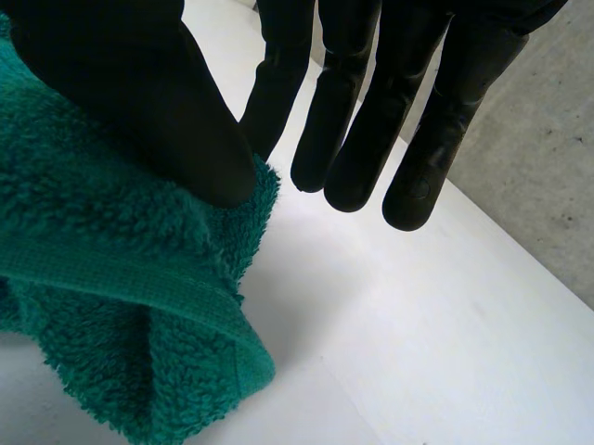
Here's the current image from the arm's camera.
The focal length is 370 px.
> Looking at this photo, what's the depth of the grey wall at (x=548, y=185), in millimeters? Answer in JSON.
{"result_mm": 566}
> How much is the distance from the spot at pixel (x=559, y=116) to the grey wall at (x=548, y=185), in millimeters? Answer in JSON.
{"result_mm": 105}
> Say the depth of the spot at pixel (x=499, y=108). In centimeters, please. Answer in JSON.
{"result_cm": 59.3}
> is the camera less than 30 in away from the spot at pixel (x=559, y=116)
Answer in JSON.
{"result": true}
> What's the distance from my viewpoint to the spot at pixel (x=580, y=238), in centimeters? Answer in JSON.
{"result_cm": 55.0}
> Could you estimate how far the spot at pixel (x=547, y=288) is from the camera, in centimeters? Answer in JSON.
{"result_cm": 51.0}
